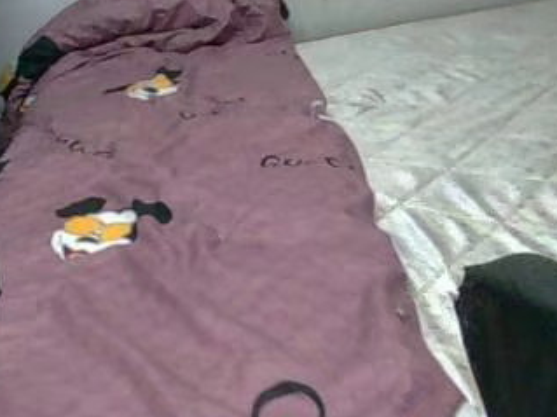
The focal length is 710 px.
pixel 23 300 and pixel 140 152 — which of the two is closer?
pixel 23 300

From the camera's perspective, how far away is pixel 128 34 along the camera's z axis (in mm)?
1252

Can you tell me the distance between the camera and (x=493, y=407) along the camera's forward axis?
99 mm

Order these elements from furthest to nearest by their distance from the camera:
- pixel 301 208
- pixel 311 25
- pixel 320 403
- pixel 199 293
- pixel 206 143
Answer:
1. pixel 311 25
2. pixel 206 143
3. pixel 301 208
4. pixel 199 293
5. pixel 320 403

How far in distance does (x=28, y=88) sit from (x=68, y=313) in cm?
81.3

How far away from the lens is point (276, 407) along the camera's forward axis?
41.2cm

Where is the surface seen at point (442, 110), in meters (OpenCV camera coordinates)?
(0.200, -0.120, 0.926)

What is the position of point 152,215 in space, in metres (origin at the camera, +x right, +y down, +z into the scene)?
(-0.126, 0.007, 0.700)

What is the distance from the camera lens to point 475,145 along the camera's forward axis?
81.8cm

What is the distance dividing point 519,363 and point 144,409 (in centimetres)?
36.8

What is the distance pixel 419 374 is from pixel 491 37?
898 millimetres

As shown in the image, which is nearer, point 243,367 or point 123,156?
point 243,367

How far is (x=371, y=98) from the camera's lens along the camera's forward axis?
1.01m

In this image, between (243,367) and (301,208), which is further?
(301,208)

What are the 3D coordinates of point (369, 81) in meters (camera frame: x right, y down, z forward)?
(0.129, -0.186, 1.081)

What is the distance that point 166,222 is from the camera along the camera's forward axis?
67.9cm

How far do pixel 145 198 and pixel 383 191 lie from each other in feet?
0.80

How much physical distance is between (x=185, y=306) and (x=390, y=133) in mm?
435

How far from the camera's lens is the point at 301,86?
3.279 feet

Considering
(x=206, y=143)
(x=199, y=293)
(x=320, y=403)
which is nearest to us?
(x=320, y=403)

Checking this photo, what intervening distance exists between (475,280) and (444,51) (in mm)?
1118

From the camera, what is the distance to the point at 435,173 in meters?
0.77

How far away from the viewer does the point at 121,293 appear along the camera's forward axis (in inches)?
22.27
